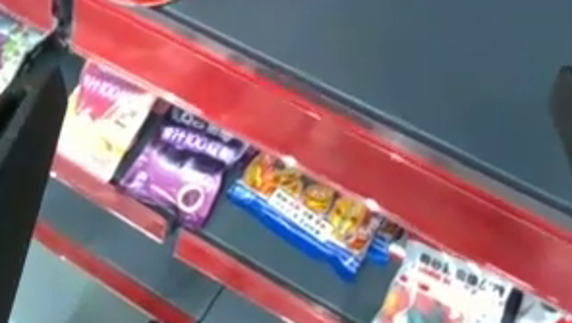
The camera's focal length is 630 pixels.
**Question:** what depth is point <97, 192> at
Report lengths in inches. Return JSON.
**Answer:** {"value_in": 29.6}

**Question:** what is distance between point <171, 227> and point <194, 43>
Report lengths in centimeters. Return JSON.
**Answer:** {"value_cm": 42.7}

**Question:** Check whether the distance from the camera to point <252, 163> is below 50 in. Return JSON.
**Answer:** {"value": true}

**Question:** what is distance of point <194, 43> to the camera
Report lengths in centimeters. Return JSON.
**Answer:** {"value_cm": 32.1}

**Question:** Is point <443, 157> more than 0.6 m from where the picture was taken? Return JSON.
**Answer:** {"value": false}

